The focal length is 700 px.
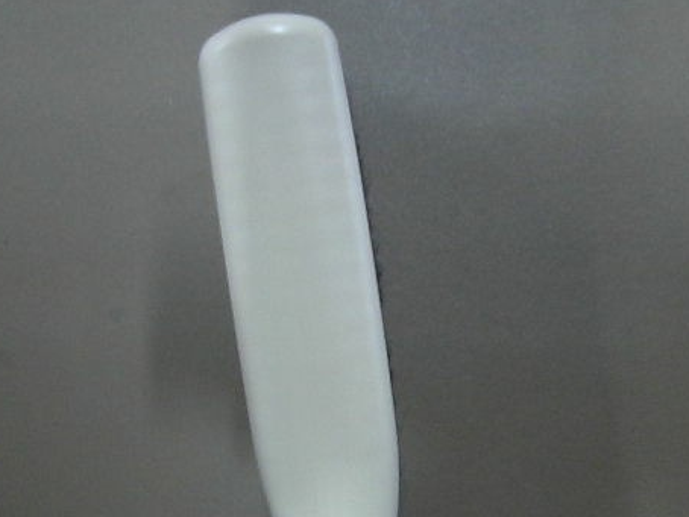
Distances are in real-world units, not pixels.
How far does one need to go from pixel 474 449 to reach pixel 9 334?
0.171m

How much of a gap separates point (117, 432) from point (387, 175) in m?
0.132

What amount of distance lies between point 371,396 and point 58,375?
0.125 metres

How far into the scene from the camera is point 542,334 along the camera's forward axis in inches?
9.33

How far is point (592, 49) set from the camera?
241 mm

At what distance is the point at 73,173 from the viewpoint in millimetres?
255

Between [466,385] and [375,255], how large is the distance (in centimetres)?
5.5

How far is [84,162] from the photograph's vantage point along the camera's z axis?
10.02 inches

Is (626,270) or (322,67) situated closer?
(322,67)

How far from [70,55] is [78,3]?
0.019 m

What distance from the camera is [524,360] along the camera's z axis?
237mm

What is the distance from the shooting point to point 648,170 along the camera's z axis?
0.776 ft

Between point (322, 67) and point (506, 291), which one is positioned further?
point (506, 291)

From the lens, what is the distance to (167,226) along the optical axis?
0.821 feet

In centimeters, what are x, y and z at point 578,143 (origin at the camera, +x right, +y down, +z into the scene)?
(7.9, -3.9, 23.9)

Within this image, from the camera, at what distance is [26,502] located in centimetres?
24.9

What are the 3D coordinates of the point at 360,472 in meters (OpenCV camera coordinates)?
(0.004, 0.058, 0.189)

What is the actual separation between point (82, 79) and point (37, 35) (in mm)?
24

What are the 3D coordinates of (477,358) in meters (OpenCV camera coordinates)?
(0.045, 0.034, 0.238)

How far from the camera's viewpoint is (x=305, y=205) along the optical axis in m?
0.193
